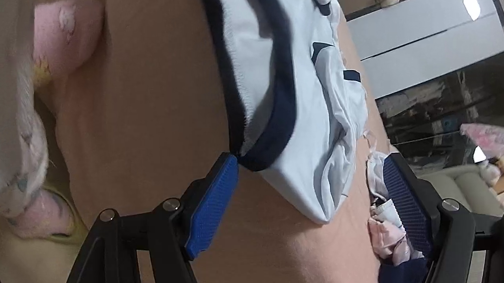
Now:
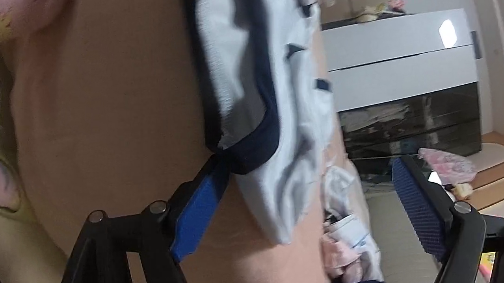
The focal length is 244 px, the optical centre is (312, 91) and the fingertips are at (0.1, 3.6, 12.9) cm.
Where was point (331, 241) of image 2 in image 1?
[378, 222]
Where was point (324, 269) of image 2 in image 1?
[372, 250]
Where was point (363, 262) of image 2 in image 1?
[409, 241]
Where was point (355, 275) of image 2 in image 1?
[403, 254]
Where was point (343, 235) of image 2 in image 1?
[388, 216]
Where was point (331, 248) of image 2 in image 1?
[378, 229]
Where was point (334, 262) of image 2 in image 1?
[382, 242]
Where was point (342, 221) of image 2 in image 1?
[387, 203]
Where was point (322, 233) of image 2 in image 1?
[370, 216]
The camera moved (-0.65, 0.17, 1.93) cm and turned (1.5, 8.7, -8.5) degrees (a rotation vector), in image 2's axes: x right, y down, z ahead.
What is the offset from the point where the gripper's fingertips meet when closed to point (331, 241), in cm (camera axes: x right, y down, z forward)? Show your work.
Match in image 1: (378, 222)
Lens distortion: too large to triangulate
Depth by eye: about 23.4 cm
Right of the camera: about 2.2 cm
Down from the camera: about 16.8 cm
From the fingertips = (right, down, depth) - fingertips = (2.2, 16.8, 23.4) - (0.1, 3.6, 12.9) = (2.1, 13.2, 10.5) cm
If I closed now, would that point be between the fingertips? no
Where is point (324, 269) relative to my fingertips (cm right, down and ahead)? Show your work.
Match in image 1: (372, 250)
Lens distortion: too large to triangulate
Depth by eye: about 20.9 cm
Right of the camera: about 1.3 cm
Down from the camera: about 19.0 cm
From the fingertips = (right, down, depth) - fingertips = (1.3, 19.0, 20.9) - (0.1, 3.6, 12.9) = (1.2, 15.4, 8.0) cm
If I closed now, would that point be between the fingertips? no
